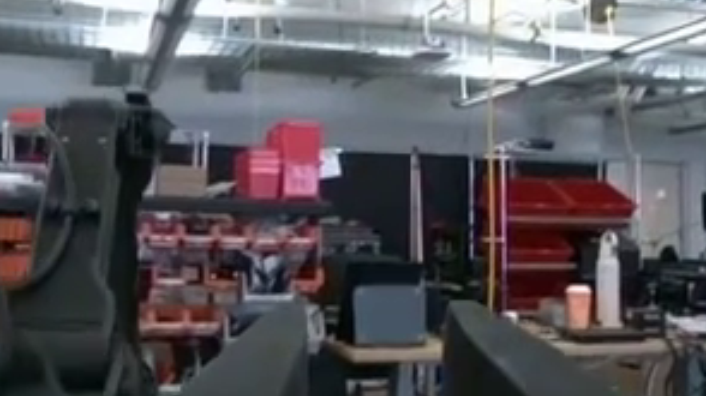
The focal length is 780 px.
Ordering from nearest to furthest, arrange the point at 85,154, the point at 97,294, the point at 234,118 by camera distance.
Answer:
1. the point at 97,294
2. the point at 85,154
3. the point at 234,118

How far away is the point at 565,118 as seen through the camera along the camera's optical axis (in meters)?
5.491

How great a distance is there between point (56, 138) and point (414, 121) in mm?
4826

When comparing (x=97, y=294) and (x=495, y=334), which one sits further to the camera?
(x=97, y=294)

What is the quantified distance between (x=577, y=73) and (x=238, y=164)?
3.567 meters

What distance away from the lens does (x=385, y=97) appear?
5.229 m

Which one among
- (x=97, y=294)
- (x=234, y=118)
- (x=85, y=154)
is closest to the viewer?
(x=97, y=294)

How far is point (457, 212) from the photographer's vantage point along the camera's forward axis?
517.8cm

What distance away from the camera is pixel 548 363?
3.30 inches

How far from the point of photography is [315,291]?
243.6 centimetres

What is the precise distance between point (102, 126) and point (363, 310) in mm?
1935

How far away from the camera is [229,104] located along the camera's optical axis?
500.3 centimetres

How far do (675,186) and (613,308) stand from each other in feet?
8.720

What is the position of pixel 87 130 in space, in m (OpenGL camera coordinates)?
(-0.172, 0.043, -0.489)

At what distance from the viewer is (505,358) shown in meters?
0.085

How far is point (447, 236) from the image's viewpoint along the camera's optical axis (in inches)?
195.92

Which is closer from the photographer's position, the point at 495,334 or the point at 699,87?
the point at 495,334

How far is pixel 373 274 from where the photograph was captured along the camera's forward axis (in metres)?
2.404

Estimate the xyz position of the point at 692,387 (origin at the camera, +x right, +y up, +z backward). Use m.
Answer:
(1.251, -0.703, -2.949)

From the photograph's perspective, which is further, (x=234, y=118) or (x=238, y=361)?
(x=234, y=118)

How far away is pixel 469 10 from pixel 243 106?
1.572 meters

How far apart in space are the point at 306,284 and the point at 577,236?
300.5cm

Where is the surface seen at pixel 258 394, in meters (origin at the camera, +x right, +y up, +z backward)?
(-0.009, -0.019, -0.074)
